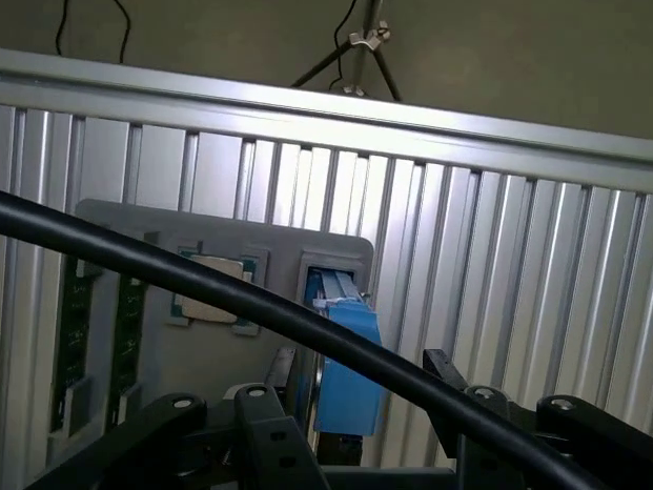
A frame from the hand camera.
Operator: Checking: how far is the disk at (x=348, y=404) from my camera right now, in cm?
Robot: 13 cm
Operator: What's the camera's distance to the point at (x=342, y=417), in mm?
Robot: 131 mm
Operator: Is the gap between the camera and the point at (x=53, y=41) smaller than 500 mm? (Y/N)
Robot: N
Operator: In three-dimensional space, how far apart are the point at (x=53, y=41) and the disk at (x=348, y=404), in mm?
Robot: 1340 mm
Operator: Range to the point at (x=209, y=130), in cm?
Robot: 29 cm
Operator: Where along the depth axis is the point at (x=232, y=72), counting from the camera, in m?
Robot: 1.11 m
